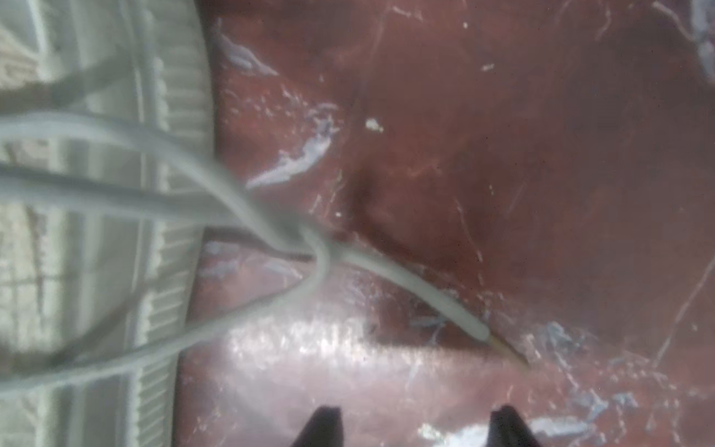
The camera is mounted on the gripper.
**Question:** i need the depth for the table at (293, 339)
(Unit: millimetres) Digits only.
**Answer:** 135

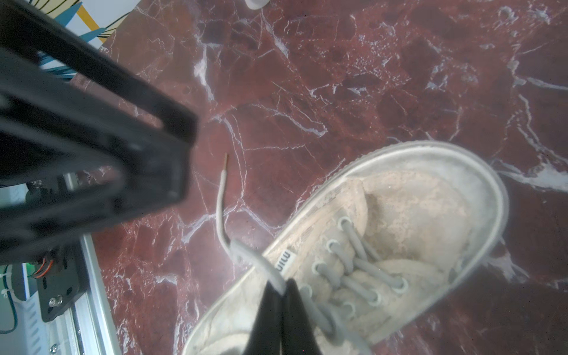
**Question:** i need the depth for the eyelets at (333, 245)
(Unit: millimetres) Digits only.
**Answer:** 124

